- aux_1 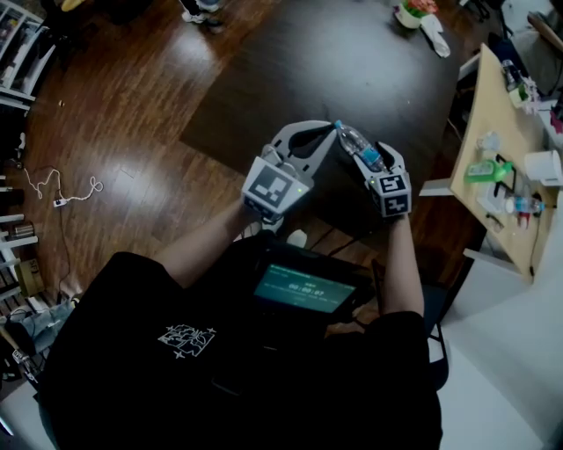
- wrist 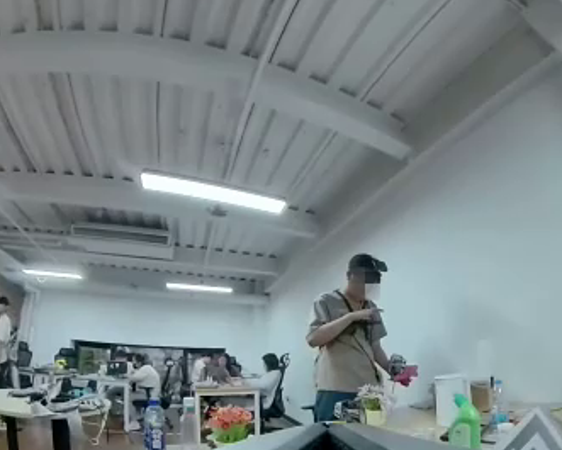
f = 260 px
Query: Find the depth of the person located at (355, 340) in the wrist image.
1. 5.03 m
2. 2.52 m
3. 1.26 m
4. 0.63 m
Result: 3
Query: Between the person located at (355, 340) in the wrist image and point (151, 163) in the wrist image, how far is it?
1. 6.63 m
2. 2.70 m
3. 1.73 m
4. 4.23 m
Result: 2
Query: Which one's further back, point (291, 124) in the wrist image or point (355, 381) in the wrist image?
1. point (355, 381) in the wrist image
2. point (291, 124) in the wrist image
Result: 2
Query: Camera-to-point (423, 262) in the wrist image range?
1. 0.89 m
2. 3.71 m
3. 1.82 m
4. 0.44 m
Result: 3
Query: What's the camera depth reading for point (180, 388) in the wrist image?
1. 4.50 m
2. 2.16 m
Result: 1
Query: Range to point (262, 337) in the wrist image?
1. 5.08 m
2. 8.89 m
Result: 1
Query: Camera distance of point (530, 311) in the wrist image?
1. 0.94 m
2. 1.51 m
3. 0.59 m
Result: 1
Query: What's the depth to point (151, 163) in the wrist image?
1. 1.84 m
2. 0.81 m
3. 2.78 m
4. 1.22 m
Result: 3
